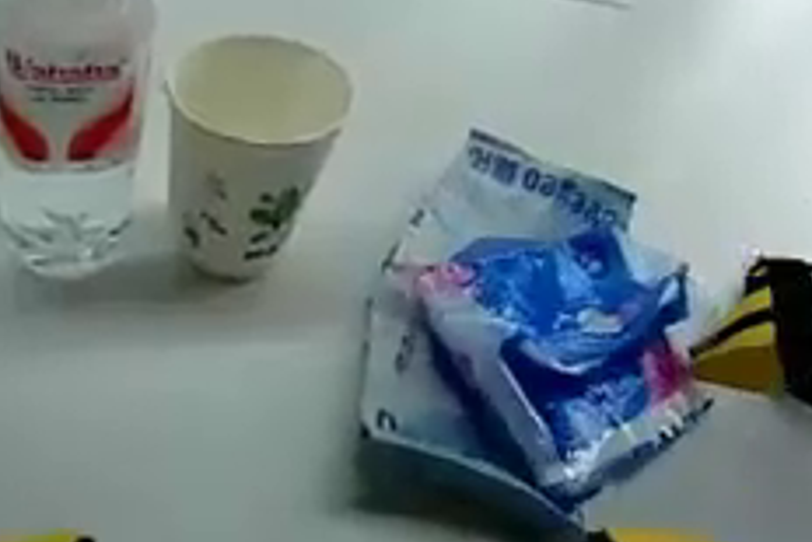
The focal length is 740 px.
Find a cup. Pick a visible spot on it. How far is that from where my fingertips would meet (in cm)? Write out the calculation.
Where the fingertips would meet: at (330, 503), depth: about 12.4 cm
Cup: at (264, 99), depth: about 29.7 cm
Forward = object depth - fingertip depth = 29.7 - 12.4 = 17.3 cm
Right of the fingertips: about -3.0 cm
Down from the fingertips: about -9.9 cm
Total distance = sqrt(forward^2 + right^2 + down^2) = sqrt(17.3^2 + (-3.0)^2 + (-9.9)^2) = 20.2 cm
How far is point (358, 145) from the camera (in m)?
0.397
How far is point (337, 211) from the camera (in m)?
0.354
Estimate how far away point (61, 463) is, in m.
0.229
